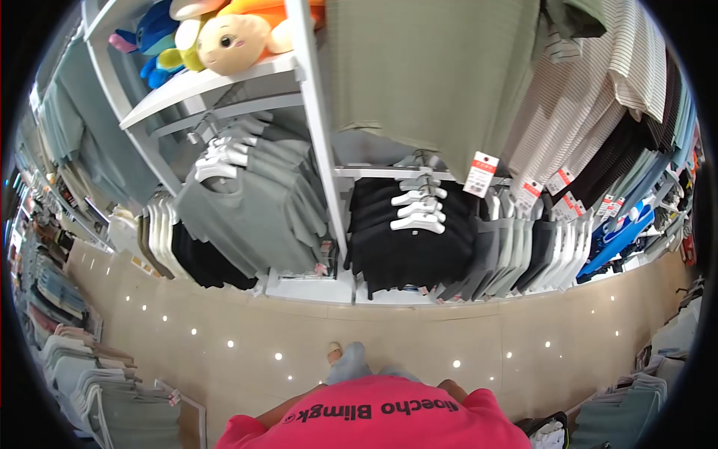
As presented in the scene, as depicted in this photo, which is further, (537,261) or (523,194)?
(537,261)

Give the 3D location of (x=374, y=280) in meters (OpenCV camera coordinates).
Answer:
(0.067, 0.291, 1.094)

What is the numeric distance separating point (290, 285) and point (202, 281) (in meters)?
0.618

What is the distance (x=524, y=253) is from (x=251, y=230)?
1028mm

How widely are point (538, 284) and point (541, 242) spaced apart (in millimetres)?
250

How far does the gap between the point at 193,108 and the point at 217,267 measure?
733 millimetres

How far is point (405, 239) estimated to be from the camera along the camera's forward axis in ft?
2.622

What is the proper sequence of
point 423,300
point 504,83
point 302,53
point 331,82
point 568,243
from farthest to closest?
point 423,300, point 568,243, point 331,82, point 302,53, point 504,83

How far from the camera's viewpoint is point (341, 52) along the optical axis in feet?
1.118

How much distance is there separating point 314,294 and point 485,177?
127.3 cm

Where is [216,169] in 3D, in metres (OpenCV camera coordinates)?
(-0.377, -0.133, 0.510)

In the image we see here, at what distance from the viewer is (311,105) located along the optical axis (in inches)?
15.17

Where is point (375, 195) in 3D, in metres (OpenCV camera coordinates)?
(0.052, -0.090, 0.821)

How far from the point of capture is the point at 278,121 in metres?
0.702

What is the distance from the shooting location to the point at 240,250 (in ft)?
2.915

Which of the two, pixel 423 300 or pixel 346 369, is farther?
pixel 423 300

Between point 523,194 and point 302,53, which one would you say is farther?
point 523,194

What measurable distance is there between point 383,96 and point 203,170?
49.5cm

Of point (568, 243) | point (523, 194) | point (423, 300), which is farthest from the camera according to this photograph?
point (423, 300)

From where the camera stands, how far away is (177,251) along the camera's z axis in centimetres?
82.3

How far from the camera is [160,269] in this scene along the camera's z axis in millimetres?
958

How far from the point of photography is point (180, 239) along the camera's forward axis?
806 mm

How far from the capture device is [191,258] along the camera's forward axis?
813 millimetres
